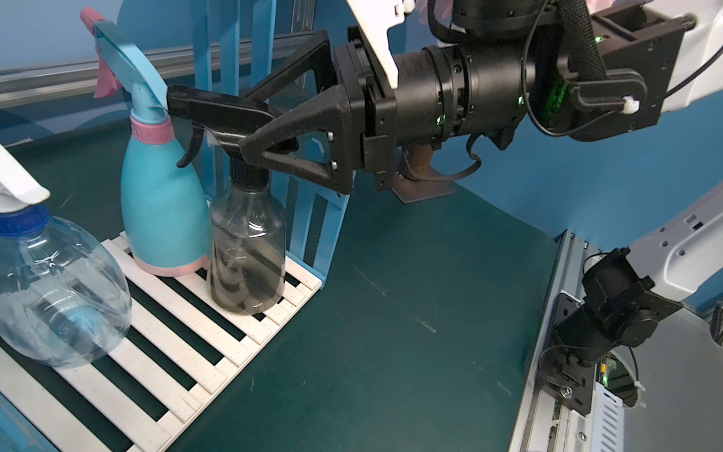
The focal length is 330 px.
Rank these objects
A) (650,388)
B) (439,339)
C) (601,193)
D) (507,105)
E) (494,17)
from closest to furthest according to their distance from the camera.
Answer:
1. (494,17)
2. (507,105)
3. (439,339)
4. (650,388)
5. (601,193)

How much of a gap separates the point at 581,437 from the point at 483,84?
0.386 meters

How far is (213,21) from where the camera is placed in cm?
32.8

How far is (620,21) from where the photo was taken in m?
0.232

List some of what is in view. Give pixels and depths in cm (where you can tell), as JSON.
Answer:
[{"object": "teal bottle", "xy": [162, 218], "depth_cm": 30.6}, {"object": "dark bottle", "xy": [246, 258], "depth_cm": 30.0}, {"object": "clear bottle", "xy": [47, 298]}]

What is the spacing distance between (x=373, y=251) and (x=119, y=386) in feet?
1.046

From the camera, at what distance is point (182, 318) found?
1.062ft

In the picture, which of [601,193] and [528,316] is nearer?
[528,316]

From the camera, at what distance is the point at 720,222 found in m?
0.322

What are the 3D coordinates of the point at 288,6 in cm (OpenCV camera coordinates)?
(-14.9, -41.2, 72.5)

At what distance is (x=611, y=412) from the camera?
402mm

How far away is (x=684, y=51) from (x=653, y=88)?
0.077 feet

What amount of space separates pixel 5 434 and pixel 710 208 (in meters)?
0.545

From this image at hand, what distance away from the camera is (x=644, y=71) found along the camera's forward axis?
219 mm

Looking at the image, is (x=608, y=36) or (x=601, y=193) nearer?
(x=608, y=36)

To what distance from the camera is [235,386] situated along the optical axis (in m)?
0.302

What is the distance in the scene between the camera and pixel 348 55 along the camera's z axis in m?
0.231

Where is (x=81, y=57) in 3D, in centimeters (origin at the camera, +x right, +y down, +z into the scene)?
(-39.3, -21.8, 49.0)
